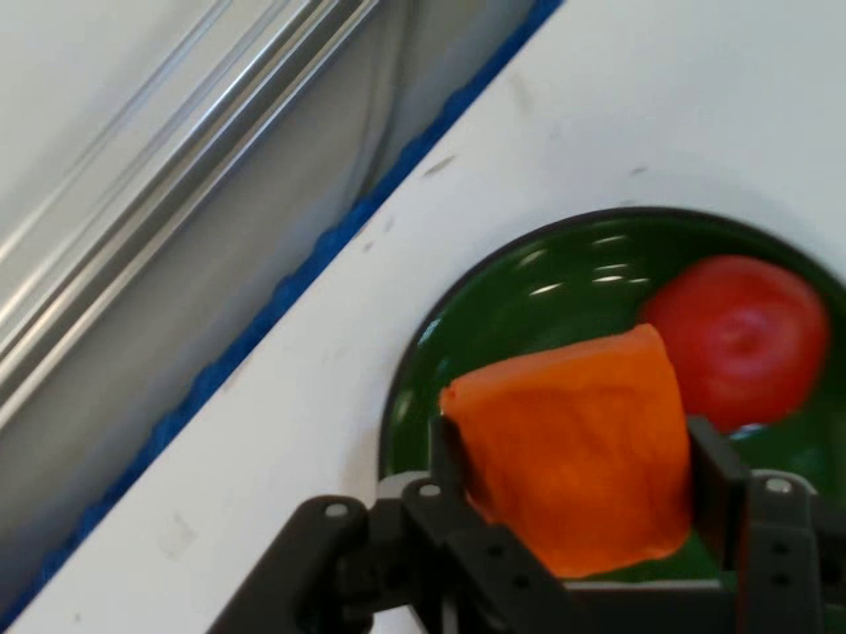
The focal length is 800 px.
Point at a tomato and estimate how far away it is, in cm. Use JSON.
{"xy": [740, 336], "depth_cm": 30.5}
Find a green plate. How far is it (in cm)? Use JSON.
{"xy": [461, 345], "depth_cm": 38.0}
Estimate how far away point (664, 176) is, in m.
0.387
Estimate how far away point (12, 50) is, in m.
0.454
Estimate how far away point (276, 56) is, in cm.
48.9
